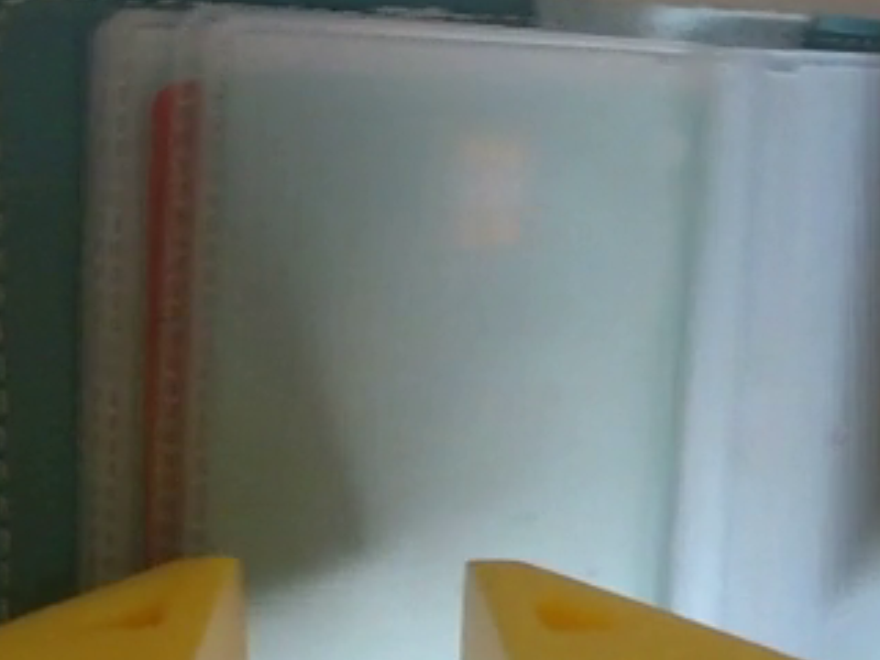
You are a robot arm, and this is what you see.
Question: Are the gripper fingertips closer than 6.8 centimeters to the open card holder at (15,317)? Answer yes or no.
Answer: Yes.

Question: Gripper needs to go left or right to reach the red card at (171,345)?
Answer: Left.

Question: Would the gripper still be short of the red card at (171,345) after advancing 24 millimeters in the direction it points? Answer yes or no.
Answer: No.

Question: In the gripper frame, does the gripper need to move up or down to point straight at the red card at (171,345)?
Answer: Up.

